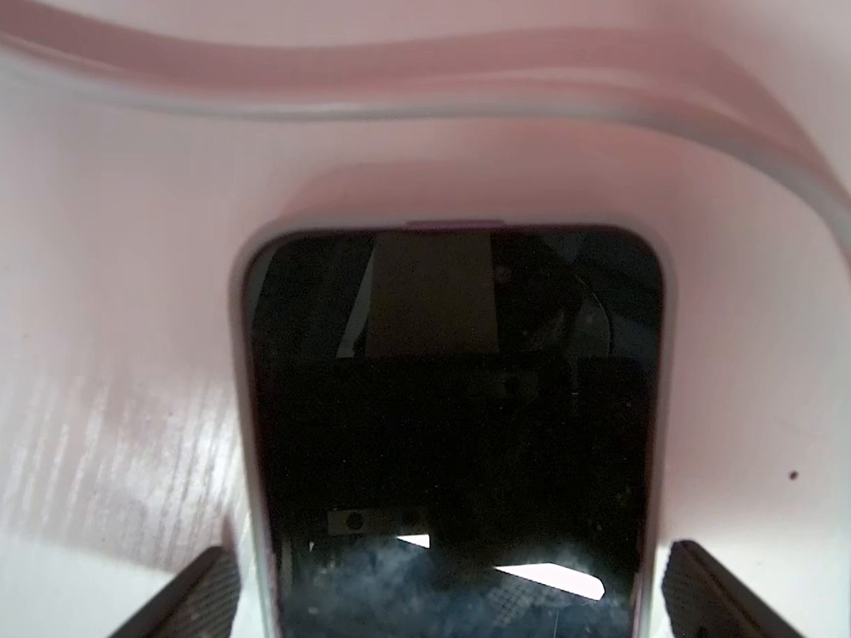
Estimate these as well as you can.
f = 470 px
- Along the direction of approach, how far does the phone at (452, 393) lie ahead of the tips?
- Approx. 0.008 m.
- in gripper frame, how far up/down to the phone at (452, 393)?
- 0.034 m up.
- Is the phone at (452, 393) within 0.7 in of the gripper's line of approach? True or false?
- False.
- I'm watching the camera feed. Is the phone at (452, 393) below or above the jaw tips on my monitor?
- Above.
